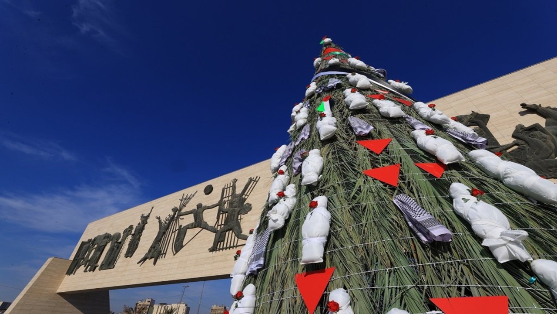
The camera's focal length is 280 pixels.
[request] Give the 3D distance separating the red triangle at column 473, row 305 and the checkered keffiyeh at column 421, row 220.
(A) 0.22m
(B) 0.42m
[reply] B
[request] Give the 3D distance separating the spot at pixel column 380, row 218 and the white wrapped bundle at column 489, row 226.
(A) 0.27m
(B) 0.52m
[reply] B
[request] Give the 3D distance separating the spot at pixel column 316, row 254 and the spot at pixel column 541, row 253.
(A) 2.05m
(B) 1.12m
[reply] B
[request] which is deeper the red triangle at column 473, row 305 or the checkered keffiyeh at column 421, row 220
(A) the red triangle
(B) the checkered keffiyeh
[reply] B
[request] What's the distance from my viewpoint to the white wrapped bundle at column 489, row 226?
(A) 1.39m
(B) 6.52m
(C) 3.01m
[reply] A
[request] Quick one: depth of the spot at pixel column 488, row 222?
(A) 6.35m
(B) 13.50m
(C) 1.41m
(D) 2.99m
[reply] C
